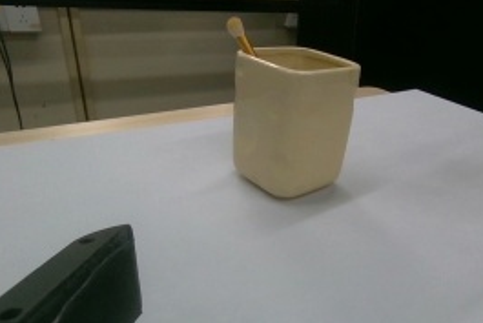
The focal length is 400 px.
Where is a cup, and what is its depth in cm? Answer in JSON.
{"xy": [294, 81], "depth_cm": 28.3}
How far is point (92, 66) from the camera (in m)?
1.360
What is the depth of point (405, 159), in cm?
44.7
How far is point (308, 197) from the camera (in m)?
0.355
